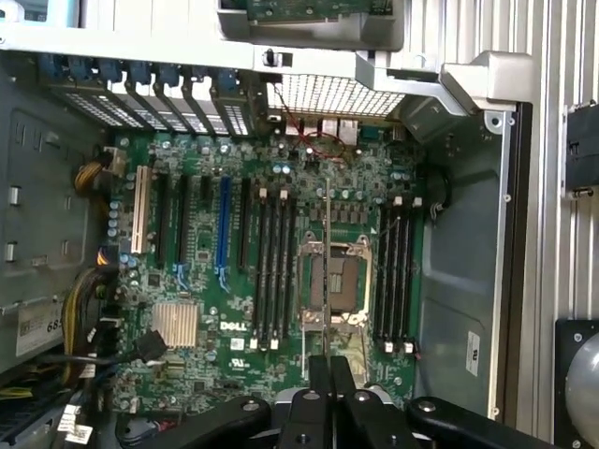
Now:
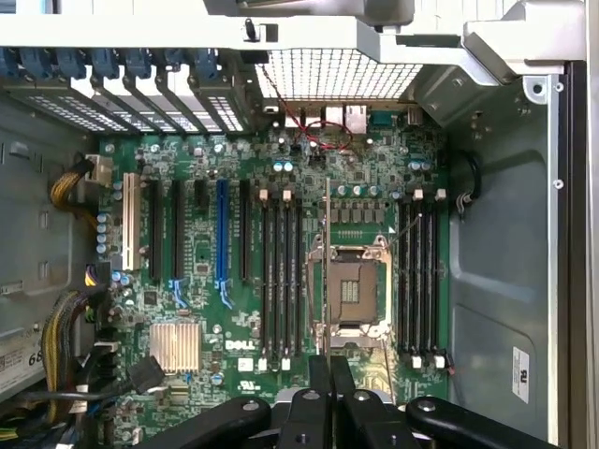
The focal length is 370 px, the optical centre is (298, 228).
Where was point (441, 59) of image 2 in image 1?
[421, 91]
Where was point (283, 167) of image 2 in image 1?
[281, 170]
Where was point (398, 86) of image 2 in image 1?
[386, 107]
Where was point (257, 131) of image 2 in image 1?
[260, 136]
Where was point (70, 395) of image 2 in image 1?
[86, 358]
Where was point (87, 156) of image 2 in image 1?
[105, 148]
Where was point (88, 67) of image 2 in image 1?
[124, 73]
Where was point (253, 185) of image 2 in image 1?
[253, 184]
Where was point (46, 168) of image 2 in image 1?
[71, 157]
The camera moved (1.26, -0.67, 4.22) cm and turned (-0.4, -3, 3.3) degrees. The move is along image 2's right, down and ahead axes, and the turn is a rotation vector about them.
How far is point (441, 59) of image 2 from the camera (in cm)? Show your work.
In image 1: (421, 91)
Lens distortion: small
With the camera's turn undone = (421, 91) rotated by (0.4, 3, -3.3) degrees = (435, 78)
Disparity in y = 78 − 59 = 19 px
Pixels from centre = 78 − 228 = -150 px
Depth = (focal length × move down − pixels from centre × move ahead) ÷ disparity = (370 × (-0.67) − (-150) × 4.22) ÷ 19 = (-247.9 − (-633)) ÷ 19 = 385.1 ÷ 19 = 20.3 cm
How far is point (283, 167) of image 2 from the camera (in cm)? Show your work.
In image 1: (281, 170)
Lens distortion: small
With the camera's turn undone = (281, 170) rotated by (0.4, 3, -3.3) degrees = (297, 168)
Disparity in x = 297 − 283 = 14 px
Pixels from centre = 297 − 298 = -1 px
Depth = (focal length × move right − pixels from centre × move ahead) ÷ disparity = (370 × 1.26 − (-1) × 4.22) ÷ 14 = (466.2 − (-4.22)) ÷ 14 = 470.42 ÷ 14 = 33.6 cm
